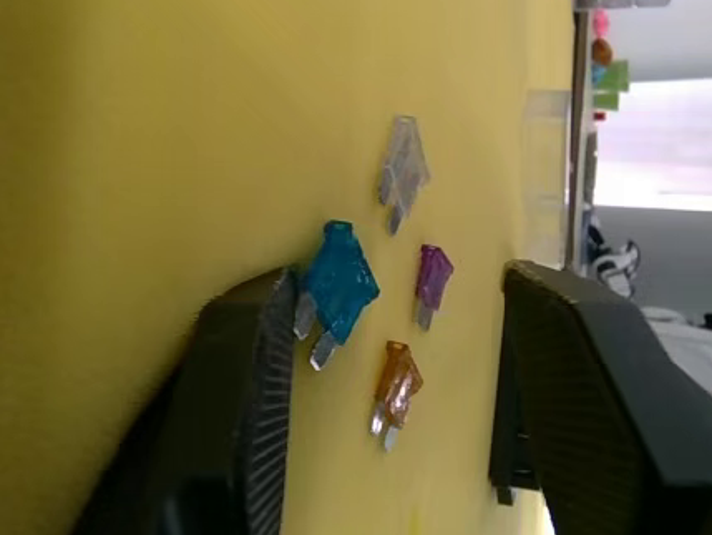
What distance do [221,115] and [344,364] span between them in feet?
0.19

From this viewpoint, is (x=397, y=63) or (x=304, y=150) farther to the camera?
(x=397, y=63)

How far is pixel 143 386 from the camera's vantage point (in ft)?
0.23

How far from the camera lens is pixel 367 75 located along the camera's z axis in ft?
0.40

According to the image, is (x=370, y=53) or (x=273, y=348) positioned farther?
(x=370, y=53)

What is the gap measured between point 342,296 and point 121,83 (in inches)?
2.15

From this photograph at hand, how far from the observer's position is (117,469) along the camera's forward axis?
65mm

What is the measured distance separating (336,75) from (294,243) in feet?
0.10

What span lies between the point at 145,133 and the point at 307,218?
0.135 feet

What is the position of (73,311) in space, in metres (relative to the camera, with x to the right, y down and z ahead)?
(-0.027, 0.004, 0.060)

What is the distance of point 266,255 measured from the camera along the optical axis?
92 millimetres

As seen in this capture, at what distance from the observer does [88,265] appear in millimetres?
61

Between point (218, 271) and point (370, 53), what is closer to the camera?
point (218, 271)

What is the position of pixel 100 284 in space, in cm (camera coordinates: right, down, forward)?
(-2.5, 0.2, 6.3)

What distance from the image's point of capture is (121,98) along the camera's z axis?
0.06 meters

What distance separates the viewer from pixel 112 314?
0.07 m

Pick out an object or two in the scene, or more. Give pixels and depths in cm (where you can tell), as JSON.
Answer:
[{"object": "faint clear rectangle", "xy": [548, 175]}, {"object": "teal fuse", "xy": [336, 283], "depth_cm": 10.5}]

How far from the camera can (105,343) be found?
0.06 meters
